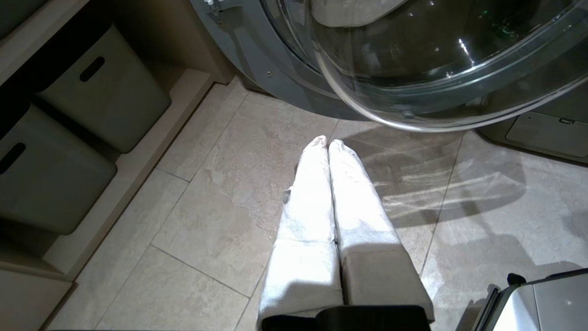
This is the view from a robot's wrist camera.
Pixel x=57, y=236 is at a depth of 92cm.
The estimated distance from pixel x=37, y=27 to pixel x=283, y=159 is 63cm.
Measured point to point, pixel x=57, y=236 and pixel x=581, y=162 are 139cm apart.
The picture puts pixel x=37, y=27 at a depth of 69cm.
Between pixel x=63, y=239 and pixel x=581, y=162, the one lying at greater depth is pixel x=63, y=239.
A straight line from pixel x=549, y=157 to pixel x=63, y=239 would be 131cm long.
